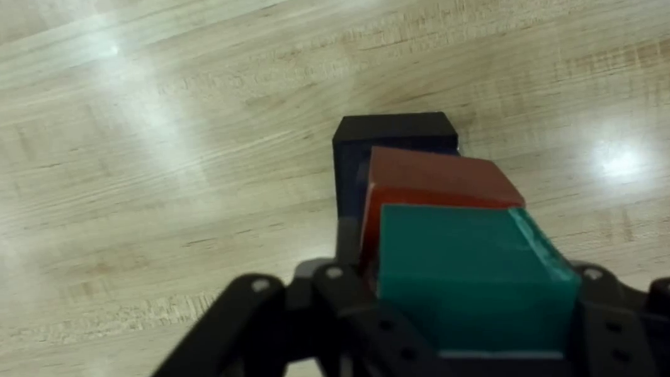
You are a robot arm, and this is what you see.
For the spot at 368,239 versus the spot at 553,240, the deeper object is the spot at 553,240.
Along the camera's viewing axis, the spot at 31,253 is 38.7 cm out.
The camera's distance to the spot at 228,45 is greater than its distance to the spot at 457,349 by 20.0 cm.
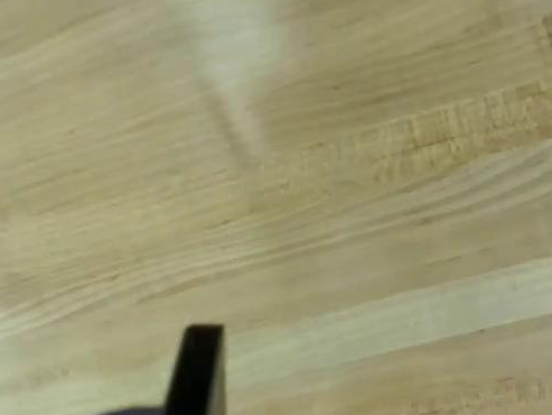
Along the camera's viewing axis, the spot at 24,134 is 37.8 cm out.
